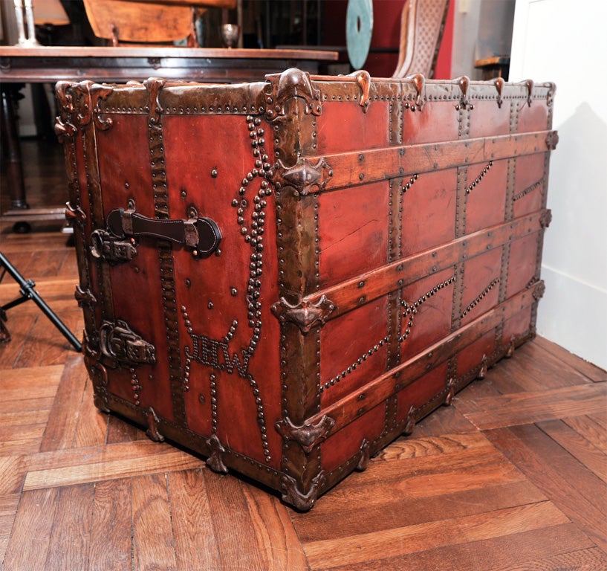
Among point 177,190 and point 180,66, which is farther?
point 180,66

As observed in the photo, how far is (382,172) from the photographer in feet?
4.68

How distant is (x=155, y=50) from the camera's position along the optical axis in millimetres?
3248

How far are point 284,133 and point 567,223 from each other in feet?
4.89

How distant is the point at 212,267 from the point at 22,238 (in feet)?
10.3

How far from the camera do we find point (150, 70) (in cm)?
332

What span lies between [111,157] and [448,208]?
87 centimetres

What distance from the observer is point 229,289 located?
4.58 ft

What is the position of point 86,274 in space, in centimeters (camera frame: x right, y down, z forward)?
(-59, -3, 174)

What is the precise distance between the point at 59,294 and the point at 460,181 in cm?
202

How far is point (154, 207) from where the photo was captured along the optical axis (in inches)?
58.3

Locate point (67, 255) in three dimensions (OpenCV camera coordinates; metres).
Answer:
(-1.35, -0.17, 3.67)

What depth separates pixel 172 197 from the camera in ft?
4.70

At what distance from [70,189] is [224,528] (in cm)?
94

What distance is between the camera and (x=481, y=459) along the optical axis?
165cm

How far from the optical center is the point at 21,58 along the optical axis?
3.28m

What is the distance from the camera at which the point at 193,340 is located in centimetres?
152

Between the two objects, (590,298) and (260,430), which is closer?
(260,430)

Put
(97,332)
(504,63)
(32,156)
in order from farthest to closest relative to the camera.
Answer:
(32,156) → (504,63) → (97,332)

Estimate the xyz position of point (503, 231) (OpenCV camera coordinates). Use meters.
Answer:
(0.63, -0.17, 2.02)

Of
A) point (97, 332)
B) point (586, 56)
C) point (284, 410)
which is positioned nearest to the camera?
point (284, 410)

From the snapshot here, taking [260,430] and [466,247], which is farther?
[466,247]

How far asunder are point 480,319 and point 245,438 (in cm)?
89
